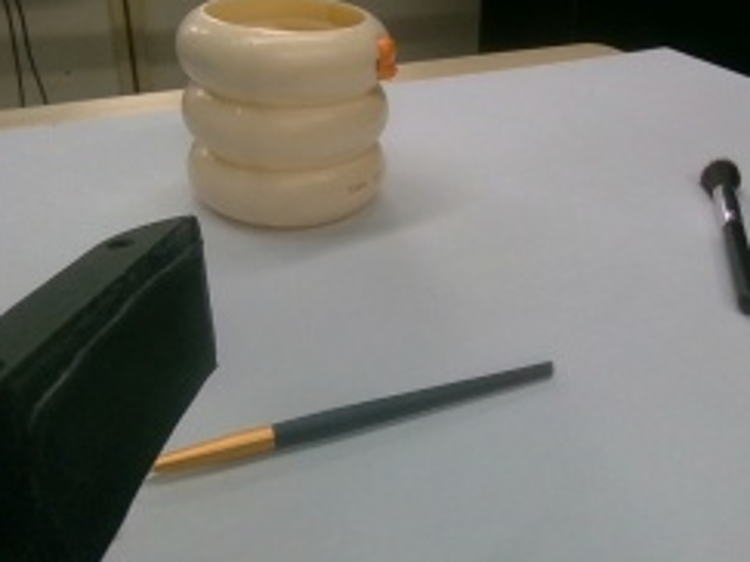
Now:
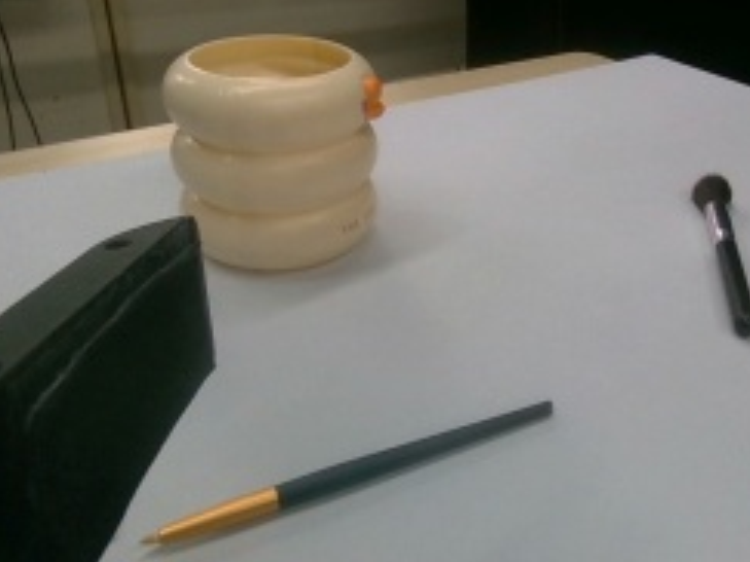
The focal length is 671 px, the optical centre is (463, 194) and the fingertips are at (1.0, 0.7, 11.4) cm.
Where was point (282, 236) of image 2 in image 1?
[289, 192]
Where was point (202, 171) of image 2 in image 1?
[212, 123]
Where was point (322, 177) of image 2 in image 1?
[331, 135]
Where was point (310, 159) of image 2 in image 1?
[320, 115]
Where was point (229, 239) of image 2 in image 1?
[236, 193]
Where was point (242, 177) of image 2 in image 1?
[252, 130]
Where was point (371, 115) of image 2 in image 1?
[383, 76]
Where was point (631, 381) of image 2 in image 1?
[633, 349]
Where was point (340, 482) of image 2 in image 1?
[337, 426]
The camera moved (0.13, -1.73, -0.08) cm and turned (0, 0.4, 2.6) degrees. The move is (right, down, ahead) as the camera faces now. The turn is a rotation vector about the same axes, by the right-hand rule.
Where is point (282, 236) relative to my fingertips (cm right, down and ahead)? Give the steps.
Match in image 1: (289, 192)
Lens distortion: small
Without the rotation = (289, 192) rotated by (0, -0.4, -2.6) degrees = (284, 200)
Parallax in y = 200 - 236 = -36 px
Pixels from centre = 200 - 194 = 6 px
Depth = (focal length * move down - pixels from centre * move ahead) / parallax = (671 * (-1.73) - 6 * (-0.08)) / (-36) = (-1160.83 - (-0.48)) / (-36) = -1160.35 / (-36) = 32.2 cm
Right of the camera = (x - centre x) * depth / focal length = (282 - 463) * 32.2 / 671 = -8.7 cm
Down from the camera = (y - centre y) * depth / focal length = (236 - 194) * 32.2 / 671 = 2.0 cm
Offset = (right, down, depth) - fingertips = (-8.7, 2.0, 32.2) - (1.0, 0.7, 11.4) = (-9.7, 1.3, 20.8) cm
Between the fingers? no
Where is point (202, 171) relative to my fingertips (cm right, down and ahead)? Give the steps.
Match in image 1: (212, 123)
Lens distortion: small
Without the rotation = (212, 123) rotated by (0, -0.4, -2.6) degrees = (204, 134)
Parallax in y = 134 - 171 = -37 px
Pixels from centre = 134 - 194 = -60 px
Depth = (focal length * move down - pixels from centre * move ahead) / parallax = (671 * (-1.73) - (-60) * (-0.08)) / (-37) = (-1160.83 - 4.8) / (-37) = -1165.63 / (-37) = 31.5 cm
Right of the camera = (x - centre x) * depth / focal length = (202 - 463) * 31.5 / 671 = -12.3 cm
Down from the camera = (y - centre y) * depth / focal length = (171 - 194) * 31.5 / 671 = -1.1 cm
Offset = (right, down, depth) - fingertips = (-12.3, -1.1, 31.5) - (1.0, 0.7, 11.4) = (-13.3, -1.8, 20.1) cm
Between the fingers? no
